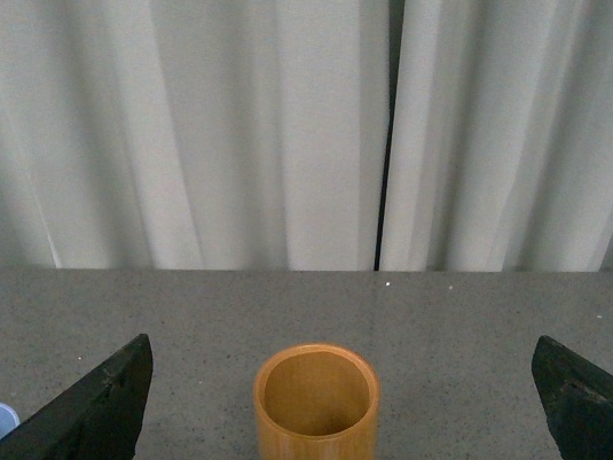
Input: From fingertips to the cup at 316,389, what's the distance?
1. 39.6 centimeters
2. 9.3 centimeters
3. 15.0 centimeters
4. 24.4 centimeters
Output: 4.
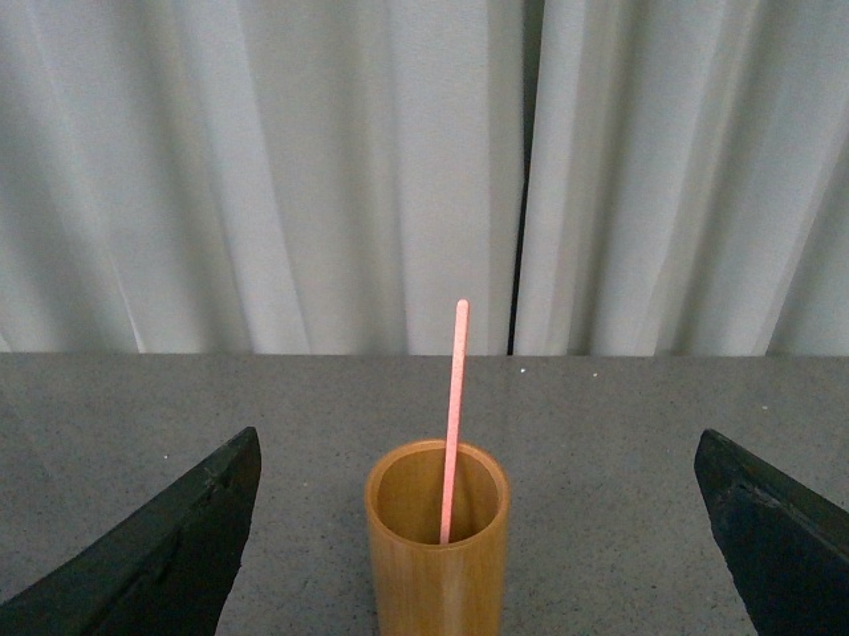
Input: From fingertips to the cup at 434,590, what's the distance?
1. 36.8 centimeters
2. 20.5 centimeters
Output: 2.
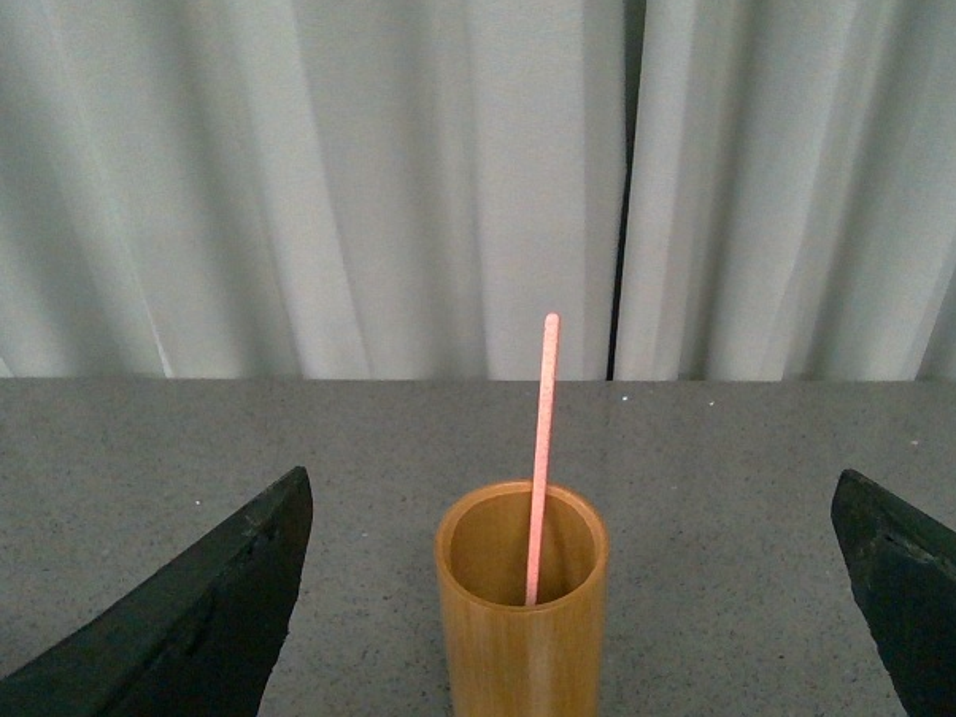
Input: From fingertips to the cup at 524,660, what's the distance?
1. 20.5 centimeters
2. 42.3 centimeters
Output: 1.
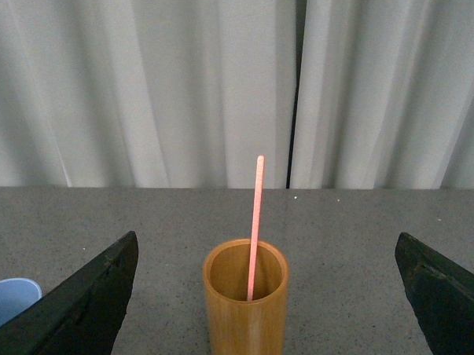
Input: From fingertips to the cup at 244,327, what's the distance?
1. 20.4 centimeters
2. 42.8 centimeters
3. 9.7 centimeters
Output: 1.
